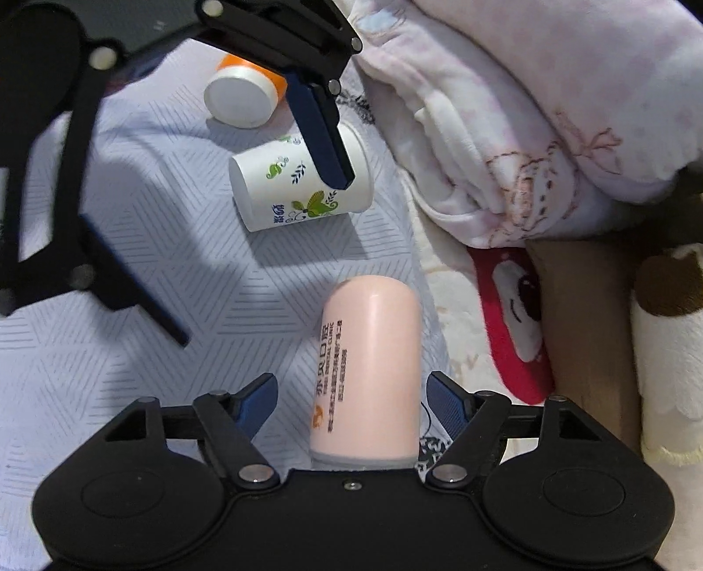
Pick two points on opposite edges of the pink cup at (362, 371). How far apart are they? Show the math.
Actual span ≈ 5.5 cm
Edge pixels: (317, 370), (421, 374)
Span in the image = √((421 − 317)² + (374 − 370)²) = 104 px
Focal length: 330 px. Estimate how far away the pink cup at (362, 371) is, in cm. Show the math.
Depth = focal length × actual span ÷ span in the image = 330 × 5.5 ÷ 104 = 17.5 cm
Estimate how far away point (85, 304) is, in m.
0.156
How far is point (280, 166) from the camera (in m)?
0.173
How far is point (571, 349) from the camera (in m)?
0.265
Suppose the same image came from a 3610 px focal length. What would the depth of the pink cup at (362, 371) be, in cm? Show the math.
Depth = focal length × actual span ÷ span in the image = 3610 × 5.5 ÷ 104 = 190.9 cm
